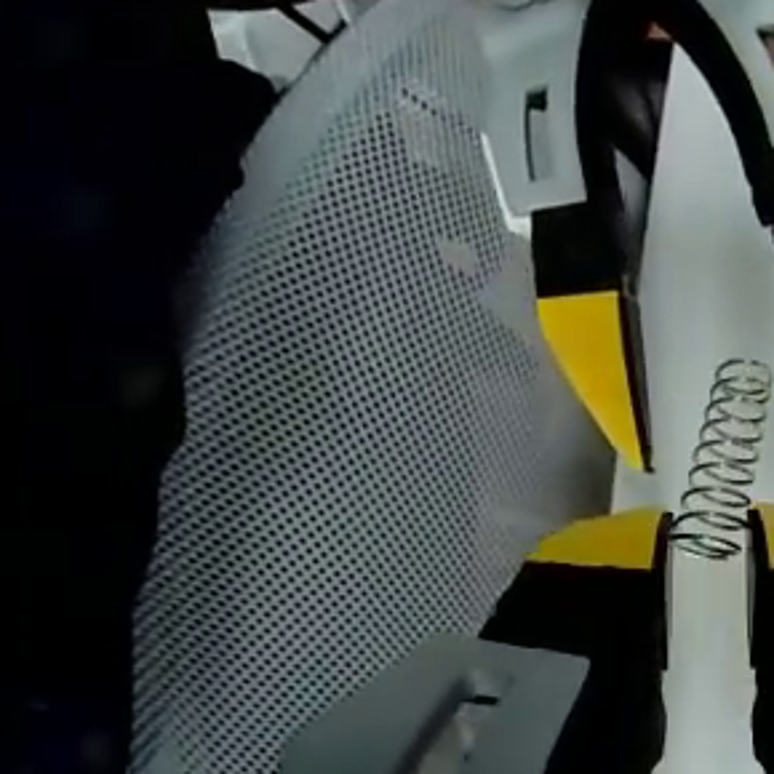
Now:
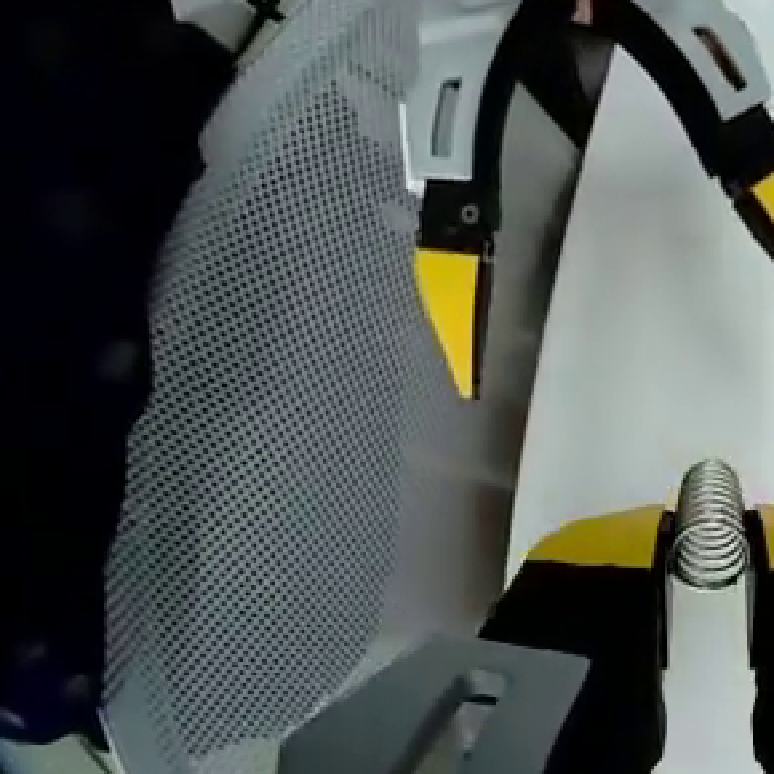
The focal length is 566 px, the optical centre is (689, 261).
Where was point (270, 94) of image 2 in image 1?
[319, 116]
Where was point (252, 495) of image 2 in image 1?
[308, 551]
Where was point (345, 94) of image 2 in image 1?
[400, 117]
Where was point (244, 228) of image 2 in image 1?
[294, 257]
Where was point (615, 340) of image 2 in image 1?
[704, 369]
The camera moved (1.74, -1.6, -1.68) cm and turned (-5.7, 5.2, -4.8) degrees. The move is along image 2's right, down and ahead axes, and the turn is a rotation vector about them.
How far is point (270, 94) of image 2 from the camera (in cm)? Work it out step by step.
Same point in image 1: (319, 116)
Lens distortion: too large to triangulate
Depth: about 16.3 cm
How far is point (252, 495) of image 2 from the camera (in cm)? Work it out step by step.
Same point in image 1: (308, 551)
Lens distortion: too large to triangulate
Depth: about 15.5 cm
